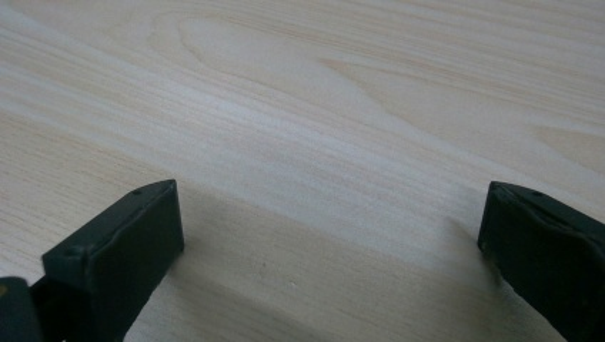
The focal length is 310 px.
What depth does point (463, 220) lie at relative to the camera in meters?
0.102

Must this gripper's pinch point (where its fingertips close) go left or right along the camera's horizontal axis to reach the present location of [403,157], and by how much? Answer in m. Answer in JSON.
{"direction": "right", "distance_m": 0.028}

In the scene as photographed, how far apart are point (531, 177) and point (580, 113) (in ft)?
0.132

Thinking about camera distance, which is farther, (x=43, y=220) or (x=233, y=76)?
(x=233, y=76)

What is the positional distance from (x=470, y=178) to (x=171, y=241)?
9.9cm

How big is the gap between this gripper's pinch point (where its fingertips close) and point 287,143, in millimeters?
24

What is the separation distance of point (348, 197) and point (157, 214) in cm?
6.0

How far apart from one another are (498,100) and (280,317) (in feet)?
0.384

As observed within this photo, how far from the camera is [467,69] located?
13.2cm

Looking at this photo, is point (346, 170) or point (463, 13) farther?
point (463, 13)

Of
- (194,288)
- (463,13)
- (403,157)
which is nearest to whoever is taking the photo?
(194,288)

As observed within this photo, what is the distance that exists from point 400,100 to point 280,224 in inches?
2.73

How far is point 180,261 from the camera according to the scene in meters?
0.096

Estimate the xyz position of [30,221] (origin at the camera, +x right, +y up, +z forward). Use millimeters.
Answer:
(-89, -16, 102)

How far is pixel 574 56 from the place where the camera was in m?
0.136

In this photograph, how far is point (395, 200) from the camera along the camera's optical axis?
10.5 cm

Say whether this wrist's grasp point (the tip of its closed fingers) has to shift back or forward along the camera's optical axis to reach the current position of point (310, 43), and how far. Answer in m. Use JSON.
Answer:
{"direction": "forward", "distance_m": 0.026}

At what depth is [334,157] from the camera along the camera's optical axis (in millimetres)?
113

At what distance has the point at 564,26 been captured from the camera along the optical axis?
0.144 meters

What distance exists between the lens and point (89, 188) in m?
0.107

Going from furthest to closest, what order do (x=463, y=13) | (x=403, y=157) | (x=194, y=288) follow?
(x=463, y=13) → (x=403, y=157) → (x=194, y=288)

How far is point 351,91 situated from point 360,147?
26mm

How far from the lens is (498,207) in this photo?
0.260 feet

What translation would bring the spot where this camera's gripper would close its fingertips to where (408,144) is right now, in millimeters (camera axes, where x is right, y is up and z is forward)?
(31, 18, 3)

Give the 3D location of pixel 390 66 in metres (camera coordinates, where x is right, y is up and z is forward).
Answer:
(0.038, 0.045, 0.133)

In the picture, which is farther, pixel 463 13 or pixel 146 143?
pixel 463 13

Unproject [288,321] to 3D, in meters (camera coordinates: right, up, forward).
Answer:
(-0.003, -0.043, 0.088)
